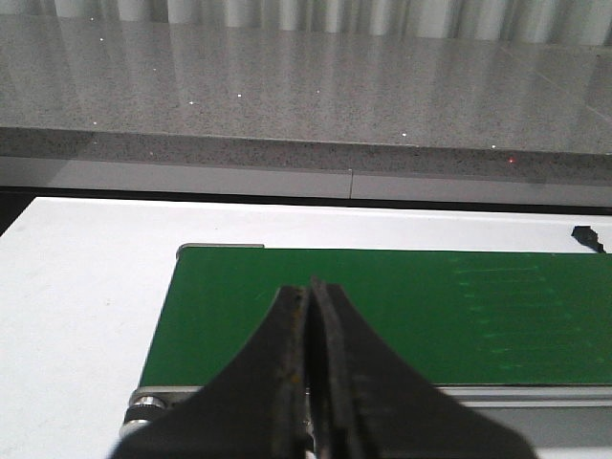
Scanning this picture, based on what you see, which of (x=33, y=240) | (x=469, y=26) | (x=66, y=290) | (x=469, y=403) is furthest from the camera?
(x=469, y=26)

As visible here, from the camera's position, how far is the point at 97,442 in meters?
0.35

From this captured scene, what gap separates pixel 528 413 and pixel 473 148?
0.34 metres

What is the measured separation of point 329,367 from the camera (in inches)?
3.38

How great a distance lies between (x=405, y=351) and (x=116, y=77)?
642 millimetres

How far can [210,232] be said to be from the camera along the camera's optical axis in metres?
0.57

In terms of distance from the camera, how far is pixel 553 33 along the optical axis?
113.4 cm

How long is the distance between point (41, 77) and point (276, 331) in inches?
31.43

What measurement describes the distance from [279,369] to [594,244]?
24.35 inches

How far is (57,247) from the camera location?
53.8 cm

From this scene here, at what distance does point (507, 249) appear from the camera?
1.882 ft

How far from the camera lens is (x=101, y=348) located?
420 millimetres

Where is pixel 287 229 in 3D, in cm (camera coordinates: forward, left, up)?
(58.8, 2.4, -2.6)

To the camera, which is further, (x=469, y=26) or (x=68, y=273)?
(x=469, y=26)

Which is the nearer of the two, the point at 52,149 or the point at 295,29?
the point at 52,149

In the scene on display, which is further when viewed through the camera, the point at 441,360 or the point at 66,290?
the point at 66,290

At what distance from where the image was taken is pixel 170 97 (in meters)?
0.70

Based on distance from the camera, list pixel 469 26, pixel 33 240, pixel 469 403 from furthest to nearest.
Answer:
pixel 469 26 → pixel 33 240 → pixel 469 403

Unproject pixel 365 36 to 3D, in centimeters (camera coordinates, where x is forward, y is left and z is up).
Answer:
(111.5, -13.9, 40.6)

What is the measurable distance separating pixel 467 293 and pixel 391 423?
0.37 m

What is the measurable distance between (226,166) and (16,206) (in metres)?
0.29

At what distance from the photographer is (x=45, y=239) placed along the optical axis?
1.800ft

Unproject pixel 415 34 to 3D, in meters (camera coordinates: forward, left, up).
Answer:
(1.134, -0.261, 0.417)
